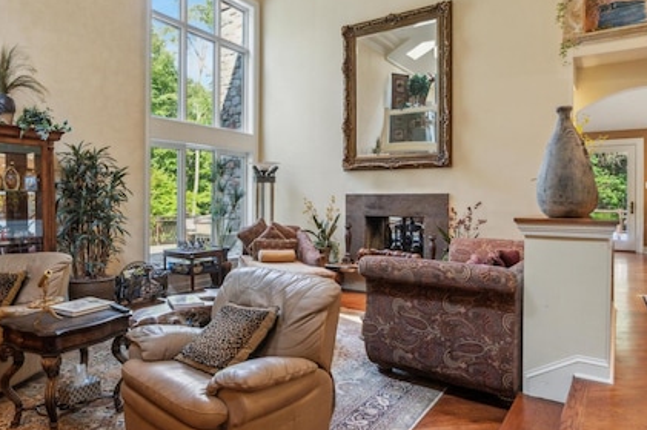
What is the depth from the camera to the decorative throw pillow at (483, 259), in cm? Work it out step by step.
Edge pixels: (466, 262), (500, 262)
Real span across the view ≈ 25.3 cm
Span in the image = 500 − 466 = 34 px
Focal length ≈ 460 px
Depth = focal length × real span ÷ span in the image = 460 × 25.3 ÷ 34 = 342.3 cm
